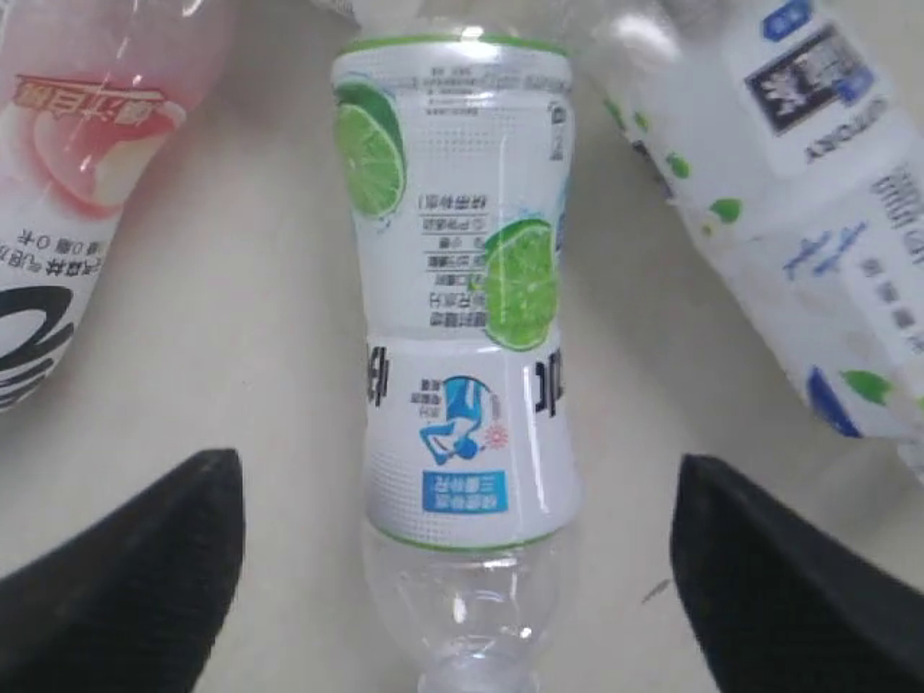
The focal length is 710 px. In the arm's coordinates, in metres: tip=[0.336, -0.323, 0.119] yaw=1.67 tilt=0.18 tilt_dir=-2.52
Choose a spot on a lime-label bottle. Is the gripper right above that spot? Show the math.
Lime-label bottle: pixel (462, 363)
Spot straight below the gripper: (489, 380)
Gap right in the image: about -0.008 m
Gap up in the image: about 0.005 m
Image right, in the arm's axes = (cos(yaw), sin(yaw)) = (cos(1.67), sin(1.67)) = (-0.099, 0.995)
Image up, in the arm's axes = (-sin(yaw), cos(yaw)) = (-0.995, -0.099)
Move = gap right * image right + gap up * image up = -0.008 * (-0.099, 0.995) + 0.005 * (-0.995, -0.099) = (-0.004, -0.008) m
New position = tip + move = (0.336, -0.323) + (-0.004, -0.008) = (0.332, -0.331) m
Length of the move = sqrt((-0.004)^2 + (-0.008)^2) = 0.009 m
Lined up (within 0.02 m)? 0.009 < 0.02, so yes
